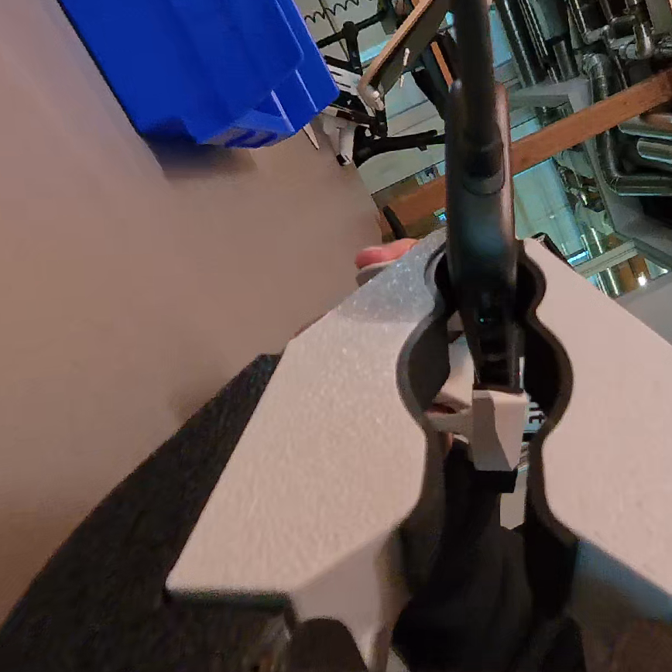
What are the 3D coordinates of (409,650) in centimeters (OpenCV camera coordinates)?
(4.7, 17.4, 35.8)

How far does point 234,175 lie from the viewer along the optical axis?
531mm

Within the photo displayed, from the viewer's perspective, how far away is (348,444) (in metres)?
0.084

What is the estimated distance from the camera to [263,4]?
1.109 ft

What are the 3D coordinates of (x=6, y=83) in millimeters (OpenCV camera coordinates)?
(-122, -102, 282)

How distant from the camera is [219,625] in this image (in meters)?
0.068

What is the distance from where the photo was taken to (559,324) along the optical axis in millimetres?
98

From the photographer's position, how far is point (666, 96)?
12.227ft

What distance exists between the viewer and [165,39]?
1.174 ft

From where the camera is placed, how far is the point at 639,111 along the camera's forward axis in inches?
149.46

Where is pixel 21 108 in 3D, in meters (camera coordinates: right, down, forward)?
(-0.117, -0.092, 0.282)

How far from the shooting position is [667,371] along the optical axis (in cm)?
8.4
